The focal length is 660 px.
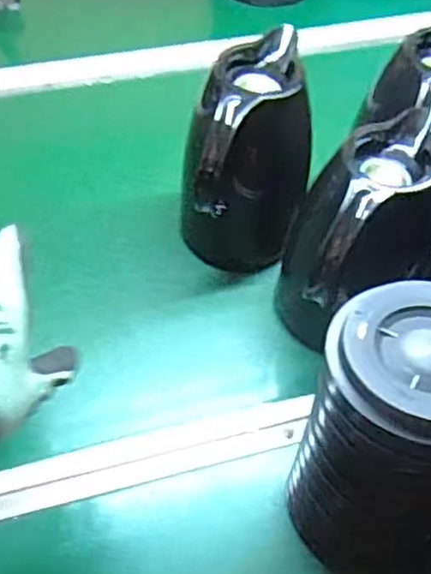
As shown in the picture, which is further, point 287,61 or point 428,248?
point 428,248

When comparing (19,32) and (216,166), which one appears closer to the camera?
(216,166)

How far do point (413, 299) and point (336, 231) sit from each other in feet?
0.343

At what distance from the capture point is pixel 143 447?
593mm

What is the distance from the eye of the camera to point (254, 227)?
2.250 ft

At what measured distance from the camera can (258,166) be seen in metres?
0.660

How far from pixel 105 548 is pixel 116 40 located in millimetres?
774

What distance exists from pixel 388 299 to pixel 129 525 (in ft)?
0.959

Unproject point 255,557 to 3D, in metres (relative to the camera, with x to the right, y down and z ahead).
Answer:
(0.033, 0.221, 0.524)

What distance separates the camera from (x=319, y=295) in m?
0.535

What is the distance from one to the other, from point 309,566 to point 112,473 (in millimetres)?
188

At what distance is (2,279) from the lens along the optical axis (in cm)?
38.4

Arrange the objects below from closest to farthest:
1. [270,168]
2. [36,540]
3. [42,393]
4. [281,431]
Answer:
1. [42,393]
2. [36,540]
3. [281,431]
4. [270,168]

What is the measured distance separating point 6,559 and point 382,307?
0.356 meters

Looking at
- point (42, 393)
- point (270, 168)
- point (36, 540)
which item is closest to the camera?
point (42, 393)

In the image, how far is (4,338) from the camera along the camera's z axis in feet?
1.179

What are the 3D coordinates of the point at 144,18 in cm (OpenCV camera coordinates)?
(-10.7, -40.1, 105.1)

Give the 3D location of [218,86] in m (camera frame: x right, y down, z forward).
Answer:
(0.003, -0.175, 0.611)

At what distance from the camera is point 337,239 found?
515mm

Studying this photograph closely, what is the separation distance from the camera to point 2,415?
348mm

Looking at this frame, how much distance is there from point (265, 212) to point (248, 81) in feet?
0.420

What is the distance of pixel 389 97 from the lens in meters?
0.674

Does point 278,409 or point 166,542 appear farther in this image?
point 278,409
